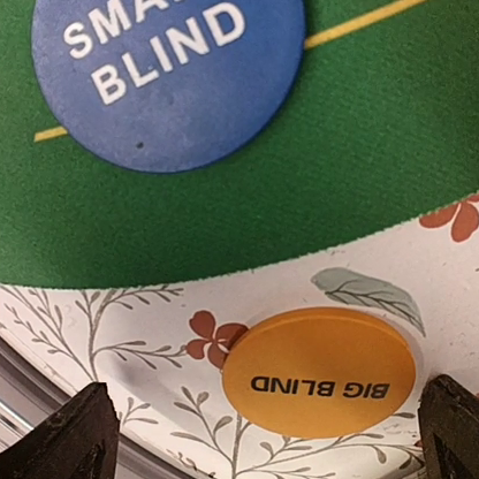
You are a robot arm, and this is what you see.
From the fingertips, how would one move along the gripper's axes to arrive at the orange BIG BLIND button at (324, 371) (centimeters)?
right 1.3, up 1.4, back 0.0
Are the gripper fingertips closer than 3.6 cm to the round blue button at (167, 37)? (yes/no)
no
